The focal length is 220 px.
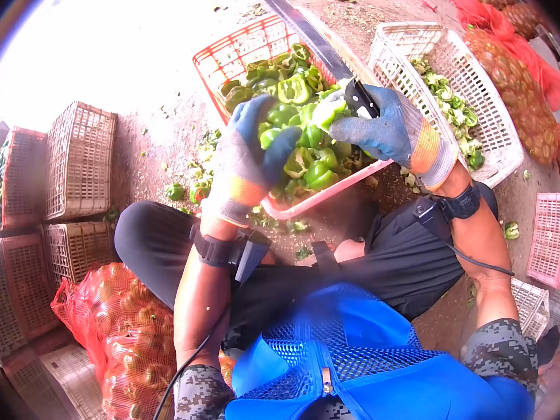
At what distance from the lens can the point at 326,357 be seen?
235mm

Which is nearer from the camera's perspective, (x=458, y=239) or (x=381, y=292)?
(x=458, y=239)

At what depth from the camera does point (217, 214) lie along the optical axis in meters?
0.241

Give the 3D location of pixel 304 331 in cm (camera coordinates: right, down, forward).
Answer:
(4.0, 20.3, 32.1)

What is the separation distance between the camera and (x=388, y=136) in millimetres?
182

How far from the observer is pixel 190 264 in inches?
10.54

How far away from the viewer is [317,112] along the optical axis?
0.219 m

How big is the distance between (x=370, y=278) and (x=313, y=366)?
0.173 metres

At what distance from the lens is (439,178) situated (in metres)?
0.185

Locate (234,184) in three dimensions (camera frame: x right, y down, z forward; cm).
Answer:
(-5.0, -2.8, 23.1)

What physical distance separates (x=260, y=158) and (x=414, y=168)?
6.64 inches

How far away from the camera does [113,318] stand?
459 mm

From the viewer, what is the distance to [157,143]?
0.742 metres

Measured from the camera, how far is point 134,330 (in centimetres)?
48.1

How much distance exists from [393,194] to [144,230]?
0.699 m

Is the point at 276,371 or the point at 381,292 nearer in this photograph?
the point at 276,371

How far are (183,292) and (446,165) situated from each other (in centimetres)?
36.3

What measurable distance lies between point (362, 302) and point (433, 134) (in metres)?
0.296

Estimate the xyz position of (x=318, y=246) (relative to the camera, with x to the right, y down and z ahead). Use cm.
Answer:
(8.2, 7.7, 44.7)

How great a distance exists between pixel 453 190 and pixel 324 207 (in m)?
0.495
